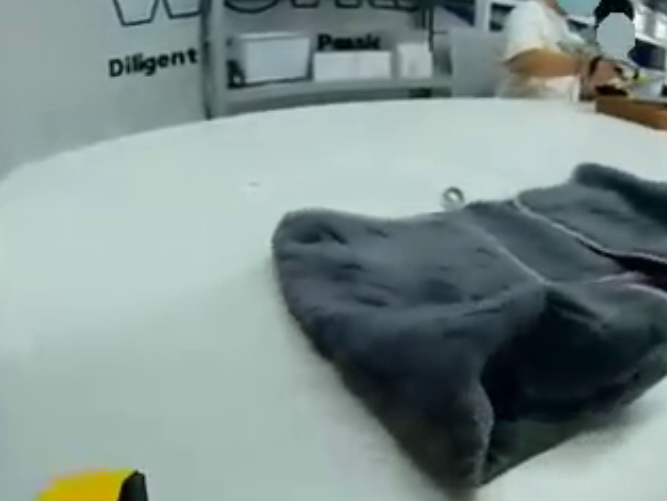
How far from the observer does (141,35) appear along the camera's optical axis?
224.4cm

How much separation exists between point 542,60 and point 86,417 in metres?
1.564

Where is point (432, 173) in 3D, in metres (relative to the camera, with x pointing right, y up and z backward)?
(0.121, 0.097, -0.546)

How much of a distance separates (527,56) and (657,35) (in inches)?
131.21

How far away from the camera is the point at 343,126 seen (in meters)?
0.842

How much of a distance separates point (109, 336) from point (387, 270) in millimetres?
191

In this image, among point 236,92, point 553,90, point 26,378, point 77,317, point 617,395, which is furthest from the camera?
point 236,92

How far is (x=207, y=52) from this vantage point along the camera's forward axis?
2434 millimetres

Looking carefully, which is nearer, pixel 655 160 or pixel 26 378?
pixel 26 378

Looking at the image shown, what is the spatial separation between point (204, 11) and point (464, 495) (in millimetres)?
2767

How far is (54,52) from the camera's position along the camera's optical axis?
2.022 m

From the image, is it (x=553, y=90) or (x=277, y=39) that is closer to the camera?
(x=553, y=90)

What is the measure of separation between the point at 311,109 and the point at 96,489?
3.426 feet

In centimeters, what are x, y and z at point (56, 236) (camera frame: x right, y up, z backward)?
(-31.1, 2.0, -43.4)

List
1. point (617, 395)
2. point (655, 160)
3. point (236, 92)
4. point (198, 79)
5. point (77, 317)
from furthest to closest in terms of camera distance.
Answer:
point (198, 79)
point (236, 92)
point (655, 160)
point (77, 317)
point (617, 395)

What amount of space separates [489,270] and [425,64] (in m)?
2.595

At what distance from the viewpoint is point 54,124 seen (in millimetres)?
2170

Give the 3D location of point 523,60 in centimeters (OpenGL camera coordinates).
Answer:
(62.4, 66.6, -135.1)

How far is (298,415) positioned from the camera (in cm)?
20.5

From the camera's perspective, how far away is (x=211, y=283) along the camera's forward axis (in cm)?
32.3

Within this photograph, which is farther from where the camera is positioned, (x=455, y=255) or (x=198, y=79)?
(x=198, y=79)

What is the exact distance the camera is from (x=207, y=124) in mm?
969

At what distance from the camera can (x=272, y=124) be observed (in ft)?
2.927
